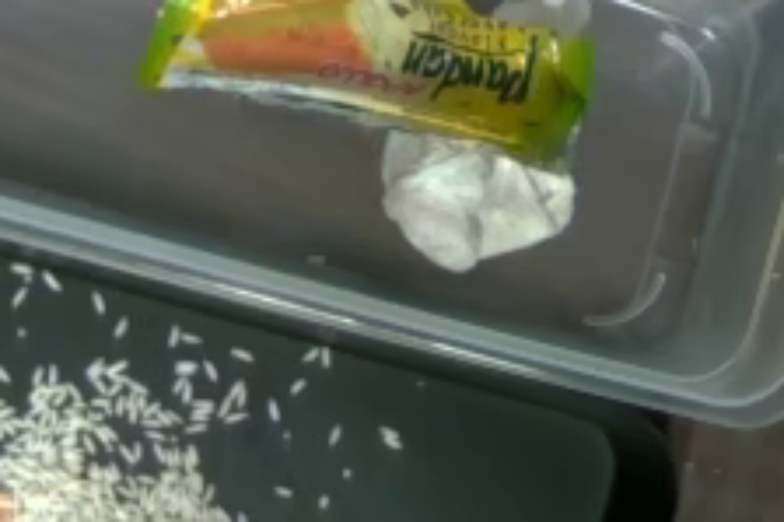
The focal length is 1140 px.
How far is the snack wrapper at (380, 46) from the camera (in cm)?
35.3
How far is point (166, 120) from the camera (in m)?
0.362
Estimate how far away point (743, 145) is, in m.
0.376
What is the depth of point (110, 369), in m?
0.356
